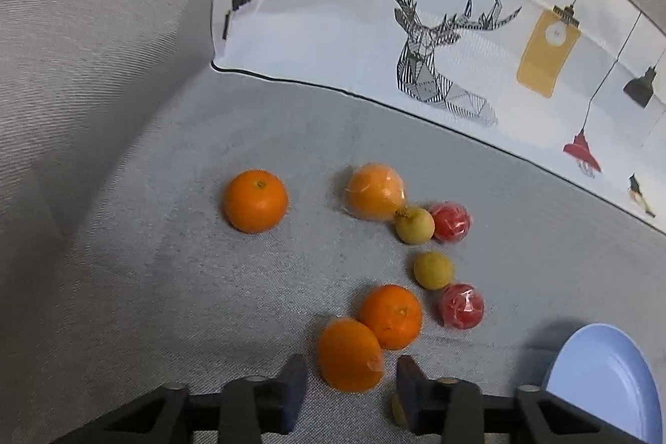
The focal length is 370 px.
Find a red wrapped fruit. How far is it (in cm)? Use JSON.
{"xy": [451, 223], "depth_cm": 25.7}
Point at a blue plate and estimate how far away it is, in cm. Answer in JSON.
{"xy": [609, 380], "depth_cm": 27.6}
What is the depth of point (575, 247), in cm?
33.6
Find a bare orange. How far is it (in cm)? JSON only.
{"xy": [391, 316], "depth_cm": 20.8}
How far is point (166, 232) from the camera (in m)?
0.208
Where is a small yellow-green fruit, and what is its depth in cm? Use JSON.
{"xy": [414, 225], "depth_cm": 25.0}
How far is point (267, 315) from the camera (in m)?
0.211
